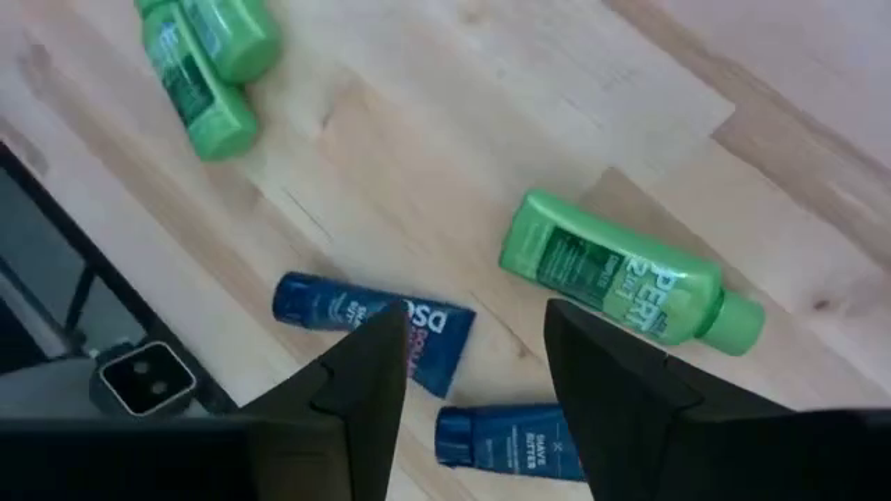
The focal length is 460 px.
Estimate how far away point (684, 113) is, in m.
0.173
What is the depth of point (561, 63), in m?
0.186
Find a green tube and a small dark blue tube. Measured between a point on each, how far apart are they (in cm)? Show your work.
Green tube: at (645, 284), depth ≈ 16.7 cm
Small dark blue tube: at (503, 439), depth ≈ 21.1 cm
Offset across the image ≈ 8.8 cm
Depth offset = 21.1 - 16.7 = 4.4 cm
Total distance = √(offset across the image² + depth offset²) = √(8.8² + 4.4²) = 9.8 cm
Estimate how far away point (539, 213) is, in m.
0.178
